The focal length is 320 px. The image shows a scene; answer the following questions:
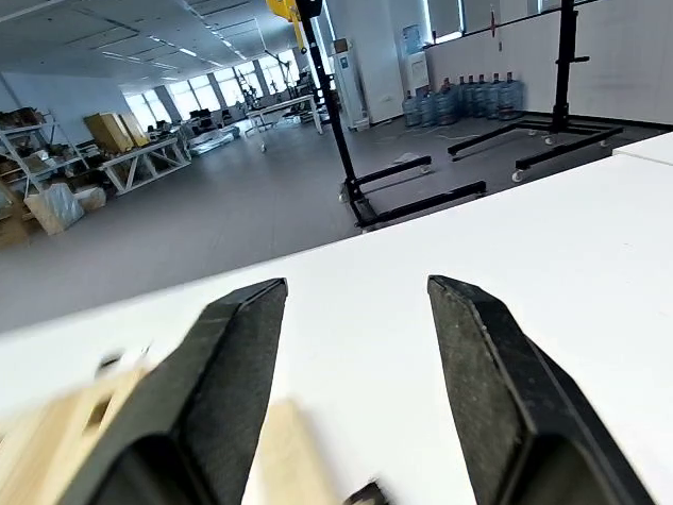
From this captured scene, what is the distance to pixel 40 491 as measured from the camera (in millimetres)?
223

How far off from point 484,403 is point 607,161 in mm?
546

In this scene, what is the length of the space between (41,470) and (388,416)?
0.269m

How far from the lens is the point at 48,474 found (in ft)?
0.773

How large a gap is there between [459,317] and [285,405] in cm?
19.6

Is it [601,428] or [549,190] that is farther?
[549,190]

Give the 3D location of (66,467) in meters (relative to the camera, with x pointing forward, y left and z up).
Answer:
(0.237, 0.203, -0.161)

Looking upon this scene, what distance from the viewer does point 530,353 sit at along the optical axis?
0.193 feet

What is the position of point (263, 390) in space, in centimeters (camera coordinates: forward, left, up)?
(8.1, 1.9, -3.5)

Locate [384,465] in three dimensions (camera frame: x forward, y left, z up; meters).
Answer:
(0.183, -0.028, -0.125)

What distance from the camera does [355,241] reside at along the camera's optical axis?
17.15 inches

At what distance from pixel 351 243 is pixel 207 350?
37.9cm

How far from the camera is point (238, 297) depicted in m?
0.080

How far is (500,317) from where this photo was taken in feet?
0.219

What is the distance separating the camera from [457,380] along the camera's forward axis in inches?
2.99

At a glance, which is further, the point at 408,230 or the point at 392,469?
the point at 408,230

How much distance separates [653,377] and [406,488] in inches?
6.54

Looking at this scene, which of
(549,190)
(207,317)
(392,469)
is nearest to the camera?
(207,317)

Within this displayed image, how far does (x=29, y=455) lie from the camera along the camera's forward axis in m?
0.258

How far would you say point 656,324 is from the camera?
216mm

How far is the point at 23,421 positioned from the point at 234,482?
0.375 m

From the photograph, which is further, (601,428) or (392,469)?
(392,469)

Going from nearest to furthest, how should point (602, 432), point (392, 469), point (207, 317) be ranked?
1. point (602, 432)
2. point (207, 317)
3. point (392, 469)
